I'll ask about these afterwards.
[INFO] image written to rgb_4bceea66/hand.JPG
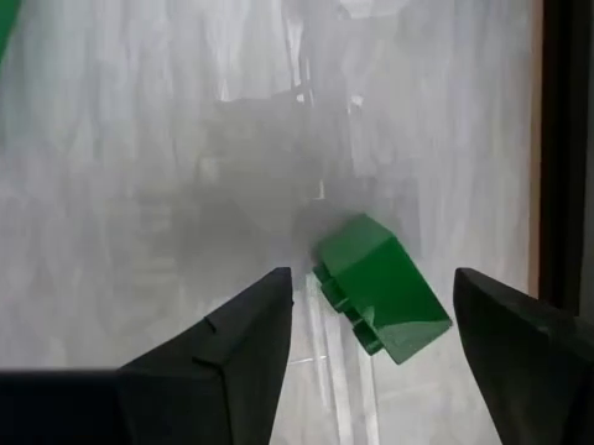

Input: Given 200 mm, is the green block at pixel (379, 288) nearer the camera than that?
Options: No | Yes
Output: Yes
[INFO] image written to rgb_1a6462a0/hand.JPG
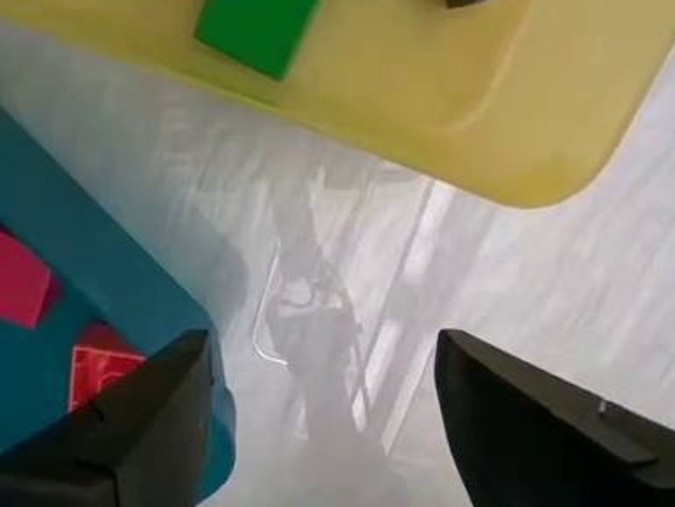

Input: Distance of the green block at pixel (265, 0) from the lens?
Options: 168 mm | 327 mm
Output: 168 mm
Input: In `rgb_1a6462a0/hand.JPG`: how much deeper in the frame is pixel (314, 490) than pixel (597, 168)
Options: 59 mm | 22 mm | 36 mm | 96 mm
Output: 36 mm
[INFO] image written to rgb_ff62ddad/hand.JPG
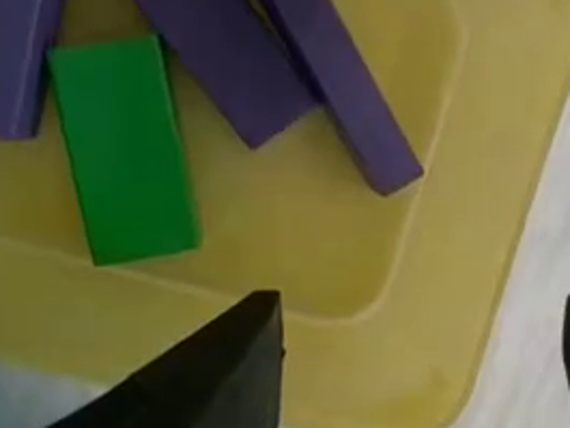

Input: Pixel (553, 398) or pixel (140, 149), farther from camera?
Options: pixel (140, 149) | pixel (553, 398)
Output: pixel (553, 398)
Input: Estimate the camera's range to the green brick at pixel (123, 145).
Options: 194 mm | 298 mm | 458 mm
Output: 194 mm
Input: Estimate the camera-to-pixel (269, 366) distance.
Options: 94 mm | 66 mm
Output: 94 mm
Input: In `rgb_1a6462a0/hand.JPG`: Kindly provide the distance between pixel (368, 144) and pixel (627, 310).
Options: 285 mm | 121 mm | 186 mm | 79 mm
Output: 121 mm
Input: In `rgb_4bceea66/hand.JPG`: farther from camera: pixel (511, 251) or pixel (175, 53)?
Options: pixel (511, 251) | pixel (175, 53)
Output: pixel (511, 251)
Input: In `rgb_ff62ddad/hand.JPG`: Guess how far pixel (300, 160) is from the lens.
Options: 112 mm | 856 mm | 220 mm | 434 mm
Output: 220 mm
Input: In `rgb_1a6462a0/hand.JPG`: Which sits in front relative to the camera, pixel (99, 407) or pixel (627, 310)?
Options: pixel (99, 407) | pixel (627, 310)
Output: pixel (99, 407)
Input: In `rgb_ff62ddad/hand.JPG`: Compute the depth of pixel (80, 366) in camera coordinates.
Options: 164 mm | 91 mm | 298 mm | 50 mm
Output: 164 mm
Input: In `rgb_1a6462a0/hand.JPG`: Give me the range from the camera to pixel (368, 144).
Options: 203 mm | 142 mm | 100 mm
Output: 203 mm
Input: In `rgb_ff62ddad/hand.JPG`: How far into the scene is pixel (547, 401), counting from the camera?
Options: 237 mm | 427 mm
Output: 237 mm
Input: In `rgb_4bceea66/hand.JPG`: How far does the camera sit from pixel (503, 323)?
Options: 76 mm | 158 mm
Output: 76 mm
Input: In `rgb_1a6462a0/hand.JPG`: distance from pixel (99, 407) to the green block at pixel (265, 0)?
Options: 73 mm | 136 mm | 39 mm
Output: 136 mm
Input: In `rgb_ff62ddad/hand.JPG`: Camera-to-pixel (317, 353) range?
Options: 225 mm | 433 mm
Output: 225 mm
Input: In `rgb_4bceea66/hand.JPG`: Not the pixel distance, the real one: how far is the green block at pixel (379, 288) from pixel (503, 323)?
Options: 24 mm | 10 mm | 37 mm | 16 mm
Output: 37 mm
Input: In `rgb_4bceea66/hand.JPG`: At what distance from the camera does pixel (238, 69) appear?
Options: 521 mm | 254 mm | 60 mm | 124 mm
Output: 124 mm
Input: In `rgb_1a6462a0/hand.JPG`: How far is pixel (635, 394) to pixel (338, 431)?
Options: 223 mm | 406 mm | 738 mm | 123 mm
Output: 123 mm
